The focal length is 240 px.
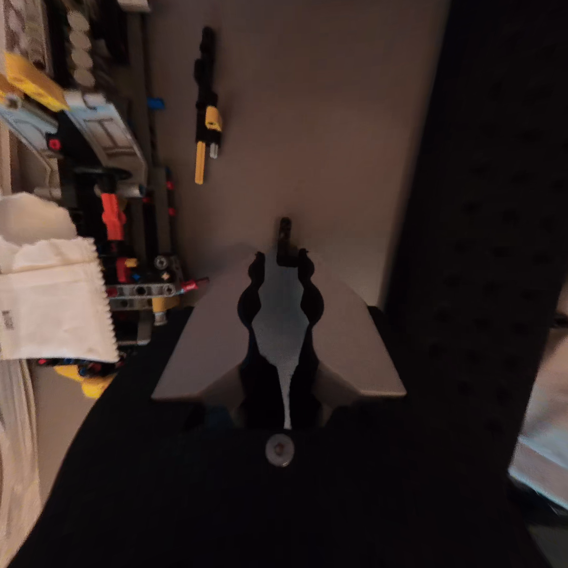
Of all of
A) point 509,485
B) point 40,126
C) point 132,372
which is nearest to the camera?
point 132,372

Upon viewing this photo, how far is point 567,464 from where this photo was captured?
0.578 feet

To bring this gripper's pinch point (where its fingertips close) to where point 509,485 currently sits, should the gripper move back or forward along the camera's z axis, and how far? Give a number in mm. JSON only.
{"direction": "forward", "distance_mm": 82}

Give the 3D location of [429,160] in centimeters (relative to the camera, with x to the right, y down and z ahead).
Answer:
(8.7, -7.4, 14.3)

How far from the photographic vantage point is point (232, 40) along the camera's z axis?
146mm

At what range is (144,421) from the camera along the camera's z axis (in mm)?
58

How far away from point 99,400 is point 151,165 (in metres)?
0.135

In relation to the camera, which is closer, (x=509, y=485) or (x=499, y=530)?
(x=499, y=530)

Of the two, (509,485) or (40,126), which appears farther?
(509,485)

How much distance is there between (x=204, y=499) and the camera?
0.141 ft

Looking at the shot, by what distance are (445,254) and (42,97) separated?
0.209 meters

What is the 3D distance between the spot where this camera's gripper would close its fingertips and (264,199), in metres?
0.043

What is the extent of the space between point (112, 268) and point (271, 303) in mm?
96

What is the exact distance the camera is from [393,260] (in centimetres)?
16.1

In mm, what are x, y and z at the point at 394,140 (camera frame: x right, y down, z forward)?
(71, -92, 153)

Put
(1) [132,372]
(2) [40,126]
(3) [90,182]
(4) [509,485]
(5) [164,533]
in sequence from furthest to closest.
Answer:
(4) [509,485] > (3) [90,182] > (2) [40,126] > (1) [132,372] > (5) [164,533]

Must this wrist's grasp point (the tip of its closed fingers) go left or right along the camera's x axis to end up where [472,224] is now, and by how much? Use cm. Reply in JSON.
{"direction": "right", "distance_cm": 11.0}

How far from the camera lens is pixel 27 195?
123mm

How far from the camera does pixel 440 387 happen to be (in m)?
0.067

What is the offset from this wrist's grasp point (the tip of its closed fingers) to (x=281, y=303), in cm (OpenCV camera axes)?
(-0.2, 2.8, 1.1)

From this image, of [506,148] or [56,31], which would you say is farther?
[506,148]

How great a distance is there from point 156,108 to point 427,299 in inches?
8.05

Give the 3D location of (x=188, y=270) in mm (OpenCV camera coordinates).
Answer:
(-64, -9, 160)

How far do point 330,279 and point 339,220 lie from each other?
0.201 feet

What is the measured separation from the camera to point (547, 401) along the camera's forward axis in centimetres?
16.8

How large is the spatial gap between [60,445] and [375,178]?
28.9cm

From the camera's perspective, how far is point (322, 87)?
0.489ft
